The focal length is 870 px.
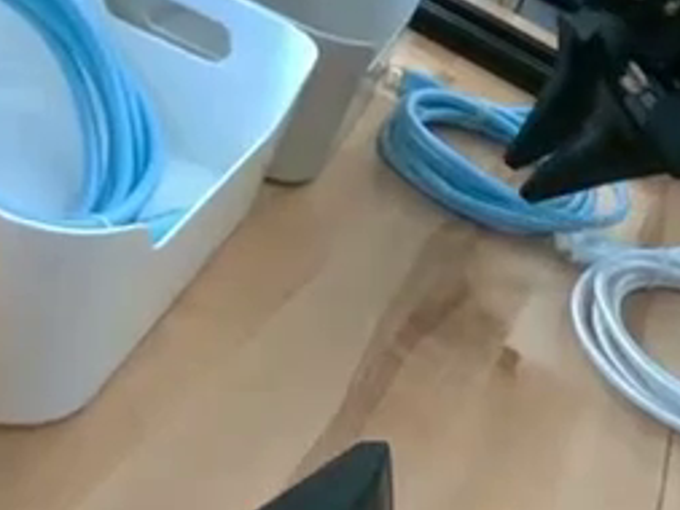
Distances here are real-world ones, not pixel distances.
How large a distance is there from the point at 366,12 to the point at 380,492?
1.506 feet

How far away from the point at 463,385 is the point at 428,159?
152 millimetres

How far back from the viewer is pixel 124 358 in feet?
0.99

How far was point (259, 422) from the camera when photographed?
0.983 ft

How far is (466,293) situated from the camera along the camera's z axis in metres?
0.41

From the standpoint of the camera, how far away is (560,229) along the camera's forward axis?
0.47 meters

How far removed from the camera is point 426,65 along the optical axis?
624mm

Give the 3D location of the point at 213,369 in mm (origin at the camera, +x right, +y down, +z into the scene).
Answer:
(-43, 41, 314)

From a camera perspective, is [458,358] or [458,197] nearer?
[458,358]

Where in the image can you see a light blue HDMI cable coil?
[474,154]

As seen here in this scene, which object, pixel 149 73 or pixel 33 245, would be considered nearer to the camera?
pixel 33 245

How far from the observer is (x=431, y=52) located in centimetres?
64.8

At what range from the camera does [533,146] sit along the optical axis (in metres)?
0.45

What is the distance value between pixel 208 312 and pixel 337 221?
102 millimetres

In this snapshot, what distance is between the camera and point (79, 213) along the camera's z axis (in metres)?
0.34

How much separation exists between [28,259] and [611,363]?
0.862 ft

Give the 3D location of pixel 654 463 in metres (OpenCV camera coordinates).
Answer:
(0.132, 0.088, 0.347)

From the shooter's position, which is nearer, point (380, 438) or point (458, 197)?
point (380, 438)
